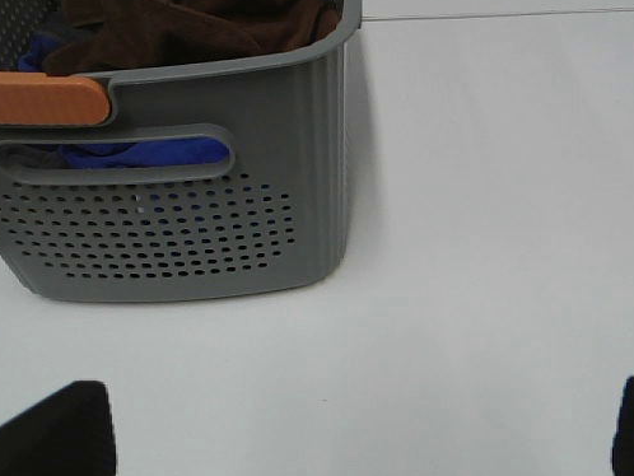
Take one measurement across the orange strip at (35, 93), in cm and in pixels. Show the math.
True size ~ 2.4 cm
Opposite edges: (34, 125), (36, 73)
Apparent size = sqrt((36 - 34)**2 + (125 - 73)**2) = 52 px
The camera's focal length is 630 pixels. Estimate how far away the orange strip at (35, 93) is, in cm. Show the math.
Depth = focal length * true size / apparent size = 630 * 2.4 / 52 = 29.1 cm
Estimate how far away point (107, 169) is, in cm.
33.4
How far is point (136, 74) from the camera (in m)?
0.29
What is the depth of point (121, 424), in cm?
38.3
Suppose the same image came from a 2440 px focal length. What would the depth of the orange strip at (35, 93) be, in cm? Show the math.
Depth = focal length * true size / apparent size = 2440 * 2.4 / 52 = 112.6 cm
